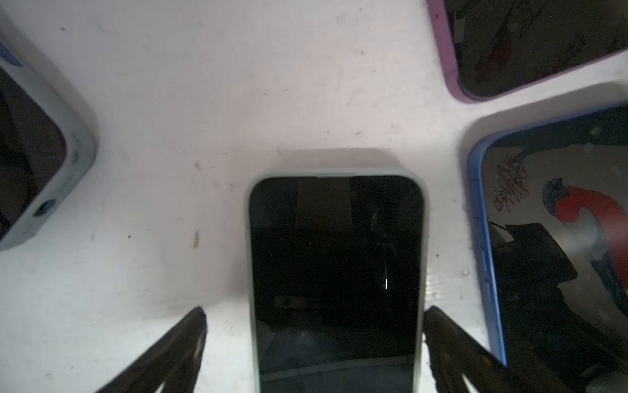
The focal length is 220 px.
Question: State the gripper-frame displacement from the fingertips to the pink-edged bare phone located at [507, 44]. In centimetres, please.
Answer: Right 7.2 cm, then up 9.7 cm, then forward 3.4 cm

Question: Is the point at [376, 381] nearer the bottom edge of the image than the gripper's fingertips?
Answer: Yes

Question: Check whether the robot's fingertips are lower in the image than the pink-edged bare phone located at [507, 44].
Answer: Yes

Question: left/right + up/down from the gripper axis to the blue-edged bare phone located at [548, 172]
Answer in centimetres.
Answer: Right 9.1 cm, then up 5.6 cm

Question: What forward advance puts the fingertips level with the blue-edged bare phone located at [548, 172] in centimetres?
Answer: Around 1.7 cm

